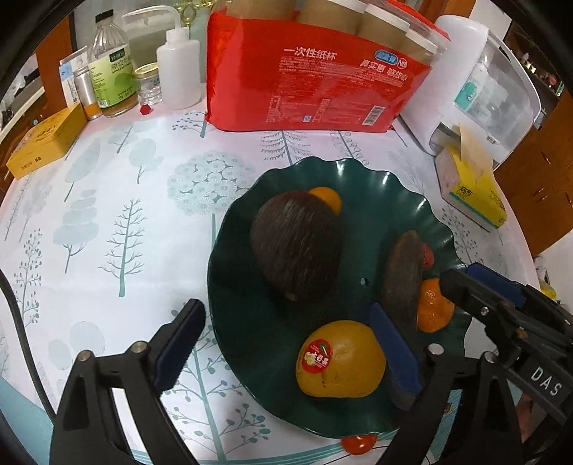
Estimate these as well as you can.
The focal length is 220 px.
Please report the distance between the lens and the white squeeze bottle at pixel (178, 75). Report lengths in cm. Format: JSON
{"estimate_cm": 21}

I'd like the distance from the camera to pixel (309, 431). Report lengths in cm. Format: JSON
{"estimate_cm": 10}

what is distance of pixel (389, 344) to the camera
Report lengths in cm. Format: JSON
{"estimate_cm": 8}

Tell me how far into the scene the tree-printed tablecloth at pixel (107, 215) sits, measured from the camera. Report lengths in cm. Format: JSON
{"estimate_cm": 16}

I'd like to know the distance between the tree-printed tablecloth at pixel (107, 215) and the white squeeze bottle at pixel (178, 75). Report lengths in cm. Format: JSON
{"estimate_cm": 21}

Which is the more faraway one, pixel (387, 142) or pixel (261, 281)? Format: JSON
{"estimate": "pixel (387, 142)"}

